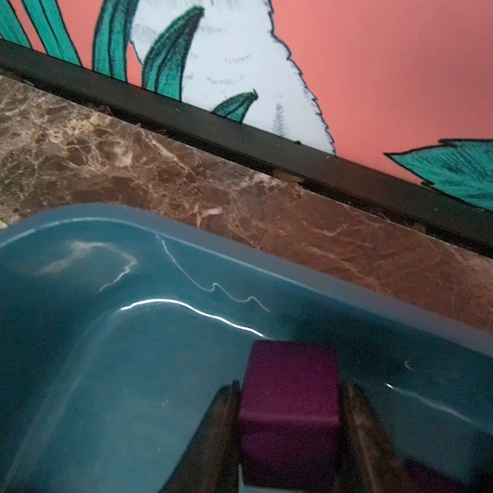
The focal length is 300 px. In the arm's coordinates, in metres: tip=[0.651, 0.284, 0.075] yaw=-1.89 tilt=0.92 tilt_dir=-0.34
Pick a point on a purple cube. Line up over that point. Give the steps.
Purple cube: at (289, 416)
Going straight down, the gripper lands at: (286, 403)
Offset right in the image ≈ 0.001 m
Offset up in the image ≈ -0.002 m
Image right, in the arm's axes = (cos(yaw), sin(yaw)) = (cos(-1.89), sin(-1.89)) = (-0.314, -0.949)
Image up, in the arm's axes = (-sin(yaw), cos(yaw)) = (0.949, -0.314)
Move = offset right * image right + offset up * image up = 0.001 * (-0.314, -0.949) + (-0.002) * (0.949, -0.314) = (-0.002, 0.000) m
Goal = tip + move = (0.651, 0.284) + (-0.002, 0.000) = (0.649, 0.284) m
Distance to move = sqrt((-0.002)^2 + 0.000^2) = 0.002 m
Already lined up (within 0.02 m)? 0.002 < 0.02, so yes
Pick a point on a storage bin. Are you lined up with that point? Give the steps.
Storage bin: at (42, 326)
Going straight down, the gripper lands at: (286, 403)
Offset right in the image ≈ -0.093 m
Offset up in the image ≈ 0.023 m
Image right, in the arm's axes = (cos(yaw), sin(yaw)) = (cos(-1.89), sin(-1.89)) = (-0.314, -0.949)
Image up, in the arm's axes = (-sin(yaw), cos(yaw)) = (0.949, -0.314)
Move = offset right * image right + offset up * image up = -0.093 * (-0.314, -0.949) + 0.023 * (0.949, -0.314) = (0.051, 0.081) m
Goal = tip + move = (0.651, 0.284) + (0.051, 0.081) = (0.702, 0.365) m
Distance to move = sqrt(0.051^2 + 0.081^2) = 0.096 m
Lined up (within 0.02 m)? 0.096 >= 0.02, so no
